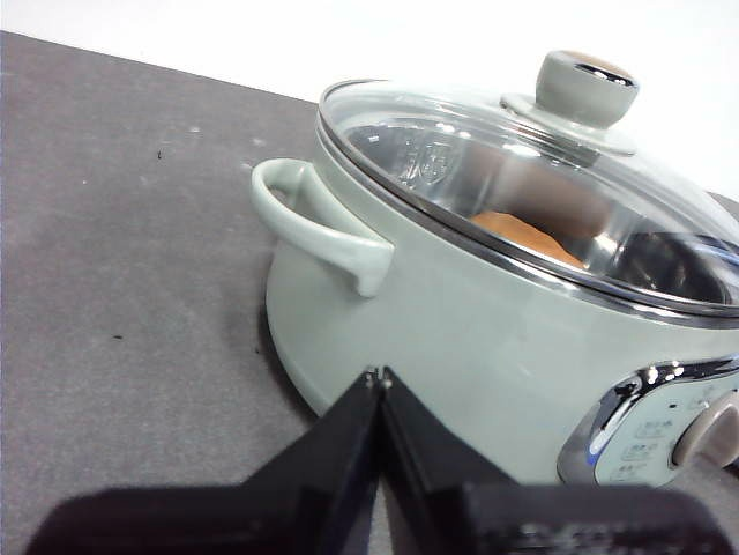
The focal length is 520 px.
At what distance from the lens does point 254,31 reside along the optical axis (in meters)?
0.683

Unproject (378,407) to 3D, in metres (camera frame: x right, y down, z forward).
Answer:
(0.000, 0.027, 0.110)

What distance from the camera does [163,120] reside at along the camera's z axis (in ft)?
1.759

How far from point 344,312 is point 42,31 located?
24.95 inches

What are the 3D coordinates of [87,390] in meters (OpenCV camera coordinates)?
(-0.140, 0.054, 0.254)

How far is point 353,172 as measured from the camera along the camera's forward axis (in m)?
0.213

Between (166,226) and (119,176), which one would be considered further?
(119,176)

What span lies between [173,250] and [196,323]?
7.6 cm

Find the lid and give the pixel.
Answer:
[520,174]

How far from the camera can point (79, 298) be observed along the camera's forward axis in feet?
0.986

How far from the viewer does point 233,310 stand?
1.081ft

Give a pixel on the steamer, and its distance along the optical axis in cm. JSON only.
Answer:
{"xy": [462, 335], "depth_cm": 20.1}

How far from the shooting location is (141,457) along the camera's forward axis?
23.5cm

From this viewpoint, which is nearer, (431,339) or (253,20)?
(431,339)

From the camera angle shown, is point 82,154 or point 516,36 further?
point 516,36

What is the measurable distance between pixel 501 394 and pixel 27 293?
0.261 meters

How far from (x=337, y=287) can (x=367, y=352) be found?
31 mm

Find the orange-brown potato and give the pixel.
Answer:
[524,239]

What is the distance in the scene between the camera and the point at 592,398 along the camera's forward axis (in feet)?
0.666

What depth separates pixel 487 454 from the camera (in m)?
0.219
